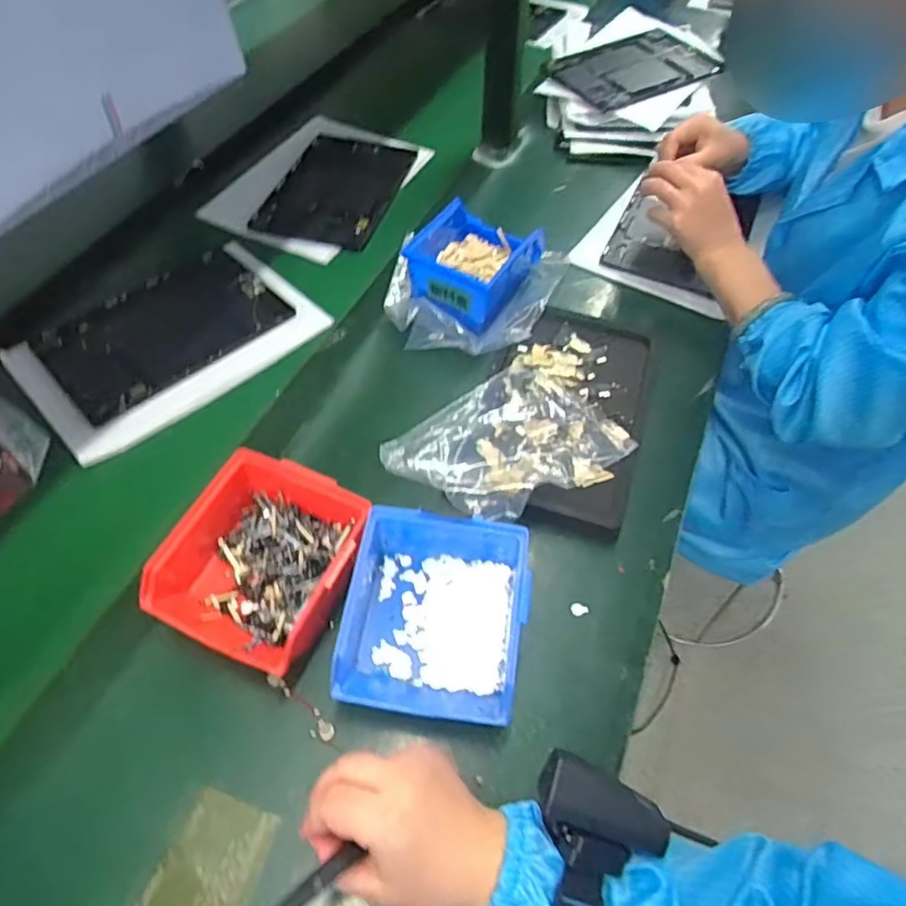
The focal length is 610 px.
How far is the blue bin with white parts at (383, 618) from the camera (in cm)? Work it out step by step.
Edges: (451, 517), (416, 717)
Real size ≈ 14.9 cm
Size in pixels = sqrt((451 - 416)^2 + (717 - 517)^2) = 203 px
Distance = focal length * real size / size in pixels = 610 * 14.9 / 203 = 44.8 cm
